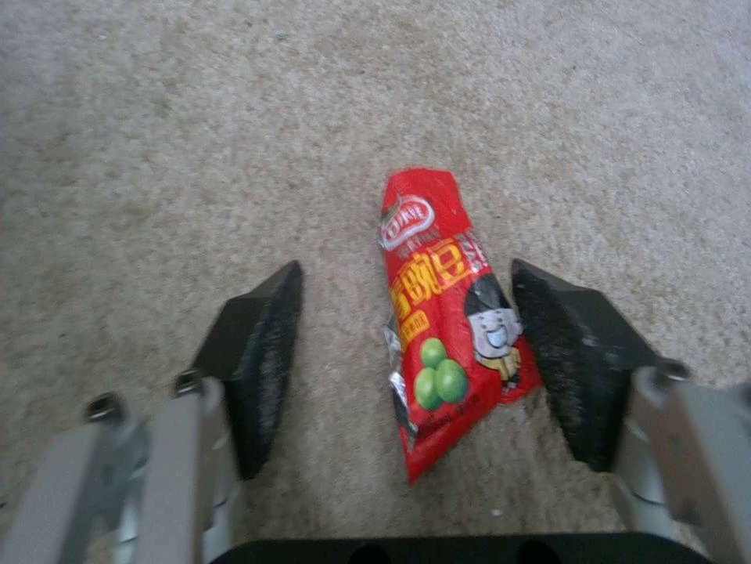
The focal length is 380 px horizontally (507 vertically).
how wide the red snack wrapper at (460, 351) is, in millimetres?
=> 43 millimetres
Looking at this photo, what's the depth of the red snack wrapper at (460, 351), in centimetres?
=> 12.1 centimetres
